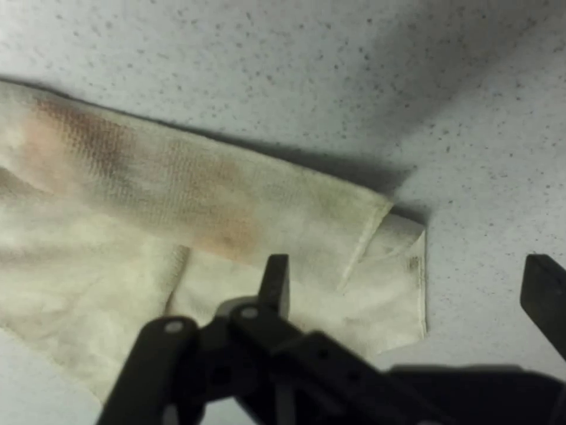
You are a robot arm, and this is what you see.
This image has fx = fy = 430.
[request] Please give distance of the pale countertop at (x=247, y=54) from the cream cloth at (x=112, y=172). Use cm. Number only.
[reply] 8.6
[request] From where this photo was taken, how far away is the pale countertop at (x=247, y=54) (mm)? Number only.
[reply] 167
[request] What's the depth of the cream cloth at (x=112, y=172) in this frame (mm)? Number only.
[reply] 205
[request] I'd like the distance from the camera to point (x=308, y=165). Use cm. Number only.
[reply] 20.8
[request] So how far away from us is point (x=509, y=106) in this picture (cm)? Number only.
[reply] 18.5
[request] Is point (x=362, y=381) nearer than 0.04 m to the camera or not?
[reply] no
